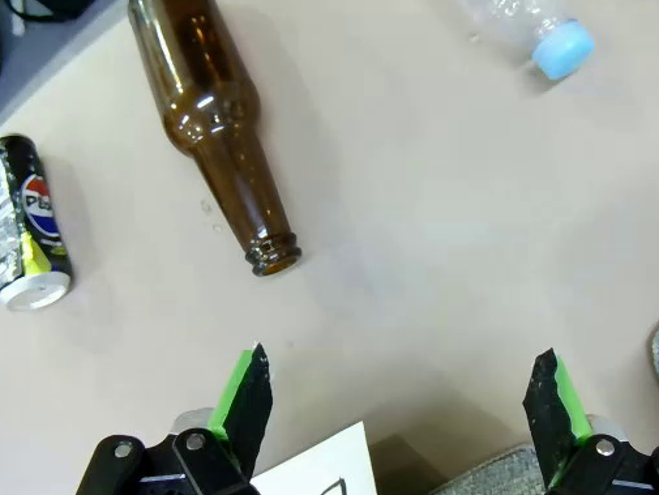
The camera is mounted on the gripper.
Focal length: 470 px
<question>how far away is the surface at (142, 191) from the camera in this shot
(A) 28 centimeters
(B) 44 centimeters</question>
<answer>A</answer>
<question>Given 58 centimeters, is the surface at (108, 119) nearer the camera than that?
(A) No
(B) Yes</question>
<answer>B</answer>
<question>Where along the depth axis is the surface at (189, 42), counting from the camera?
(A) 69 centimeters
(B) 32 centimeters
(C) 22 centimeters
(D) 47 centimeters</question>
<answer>C</answer>
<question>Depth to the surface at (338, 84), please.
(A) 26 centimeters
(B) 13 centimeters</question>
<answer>A</answer>
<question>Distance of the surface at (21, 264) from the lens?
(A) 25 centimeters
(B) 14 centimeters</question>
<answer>A</answer>
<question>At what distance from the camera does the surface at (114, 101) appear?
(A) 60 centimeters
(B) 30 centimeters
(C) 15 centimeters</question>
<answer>B</answer>
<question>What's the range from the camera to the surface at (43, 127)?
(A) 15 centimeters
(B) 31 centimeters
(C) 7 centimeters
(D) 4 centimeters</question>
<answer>B</answer>
